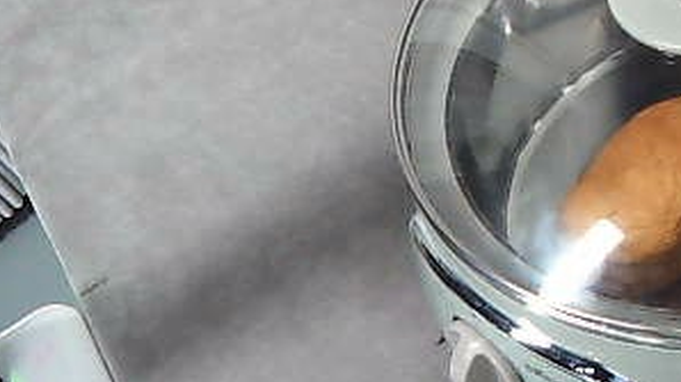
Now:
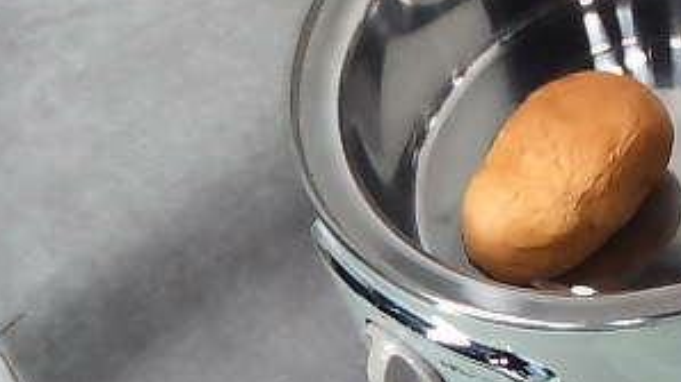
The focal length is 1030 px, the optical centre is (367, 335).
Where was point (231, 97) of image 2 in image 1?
[331, 88]
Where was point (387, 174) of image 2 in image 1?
[487, 173]
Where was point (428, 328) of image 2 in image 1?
[514, 328]
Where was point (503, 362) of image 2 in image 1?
[589, 371]
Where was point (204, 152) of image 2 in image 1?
[298, 139]
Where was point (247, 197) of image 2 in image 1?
[337, 188]
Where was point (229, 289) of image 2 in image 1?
[310, 275]
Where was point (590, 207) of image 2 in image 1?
out of view
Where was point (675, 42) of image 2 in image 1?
out of view
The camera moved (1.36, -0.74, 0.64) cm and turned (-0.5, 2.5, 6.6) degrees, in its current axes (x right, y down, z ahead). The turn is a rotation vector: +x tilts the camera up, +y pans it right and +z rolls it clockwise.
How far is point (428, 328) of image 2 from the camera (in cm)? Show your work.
Same point in image 1: (514, 328)
Lens distortion: small
Corrected for the turn = (514, 328) rotated by (0.5, -2.5, -6.6) degrees = (466, 305)
Shift in x = 466 - 428 = 38 px
Pixels from centre = 466 - 367 = 99 px
Depth = (focal length * move right - pixels from centre * move ahead) / shift = (1030 * 1.36 - 99 * 0.64) / 38 = (1400.8 - 63.36) / 38 = 1337.44 / 38 = 35.2 cm
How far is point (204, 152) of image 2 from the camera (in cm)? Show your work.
Same point in image 1: (298, 139)
Lens distortion: small
Corrected for the turn = (298, 139) rotated by (0.5, -2.5, -6.6) degrees = (230, 141)
Shift in x = 230 - 204 = 26 px
Pixels from centre = 230 - 367 = -137 px
Depth = (focal length * move right - pixels from centre * move ahead) / shift = (1030 * 1.36 - (-137) * 0.64) / 26 = (1400.8 - (-87.68)) / 26 = 1488.48 / 26 = 57.2 cm
